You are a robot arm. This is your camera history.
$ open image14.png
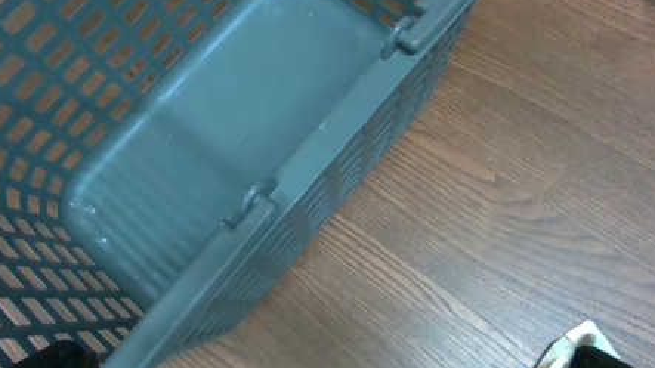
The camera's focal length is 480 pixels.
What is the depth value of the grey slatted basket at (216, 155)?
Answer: ~0.490 m.
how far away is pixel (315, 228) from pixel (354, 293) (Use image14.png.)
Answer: ~0.096 m.
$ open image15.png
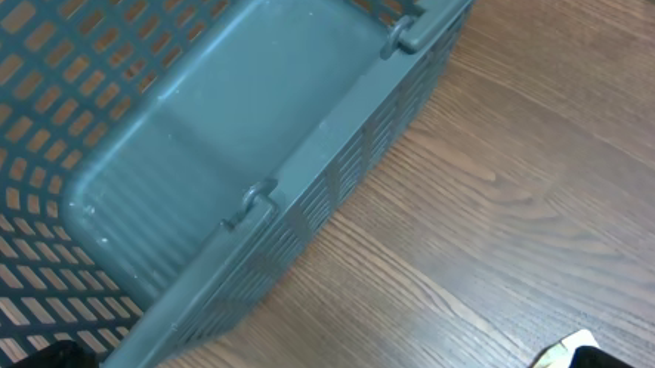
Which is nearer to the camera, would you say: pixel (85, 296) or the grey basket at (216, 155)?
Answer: Pixel (85, 296).
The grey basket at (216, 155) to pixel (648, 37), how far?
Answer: ~0.464 m.
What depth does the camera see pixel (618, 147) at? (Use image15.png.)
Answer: ~0.473 m.
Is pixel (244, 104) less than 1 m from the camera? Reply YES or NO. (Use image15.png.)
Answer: YES.
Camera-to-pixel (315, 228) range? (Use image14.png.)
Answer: ~0.398 m.
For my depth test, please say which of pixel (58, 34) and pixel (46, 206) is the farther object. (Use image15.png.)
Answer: Pixel (46, 206).
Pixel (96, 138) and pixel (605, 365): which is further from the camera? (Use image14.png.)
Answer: Pixel (96, 138).
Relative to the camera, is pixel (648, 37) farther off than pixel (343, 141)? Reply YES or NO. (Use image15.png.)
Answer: YES.
